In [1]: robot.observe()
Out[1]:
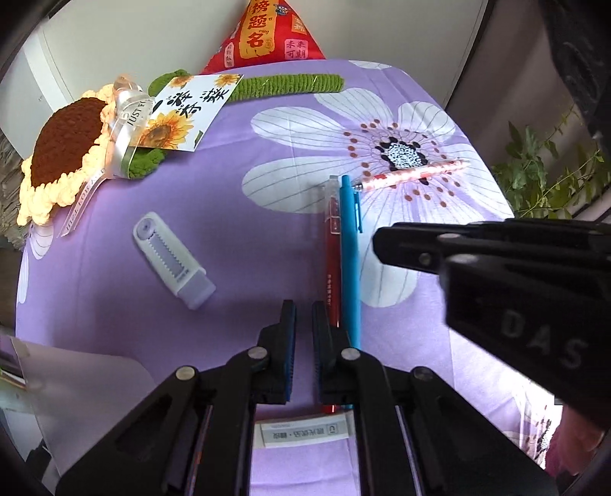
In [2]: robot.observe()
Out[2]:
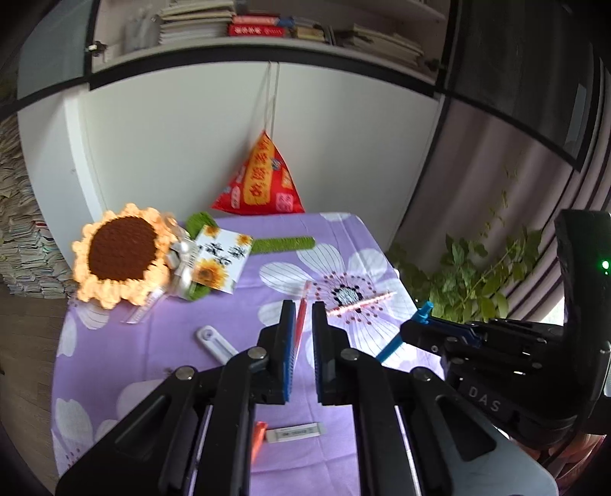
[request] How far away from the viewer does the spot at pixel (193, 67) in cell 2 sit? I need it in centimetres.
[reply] 36.5
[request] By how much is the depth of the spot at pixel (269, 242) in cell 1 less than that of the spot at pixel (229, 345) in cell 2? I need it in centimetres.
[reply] 10.7
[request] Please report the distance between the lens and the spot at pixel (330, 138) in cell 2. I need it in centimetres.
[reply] 59.7
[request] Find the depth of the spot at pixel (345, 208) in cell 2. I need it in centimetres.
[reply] 78.5
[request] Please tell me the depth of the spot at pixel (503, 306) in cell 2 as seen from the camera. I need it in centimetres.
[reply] 44.0
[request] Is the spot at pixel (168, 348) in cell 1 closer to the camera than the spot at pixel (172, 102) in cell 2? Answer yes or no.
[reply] Yes
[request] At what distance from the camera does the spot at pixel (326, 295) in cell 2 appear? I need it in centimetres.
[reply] 34.8
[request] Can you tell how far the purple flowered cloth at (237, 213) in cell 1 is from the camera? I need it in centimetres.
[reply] 15.3
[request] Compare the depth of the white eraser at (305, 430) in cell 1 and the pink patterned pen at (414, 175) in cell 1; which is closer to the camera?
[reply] white eraser
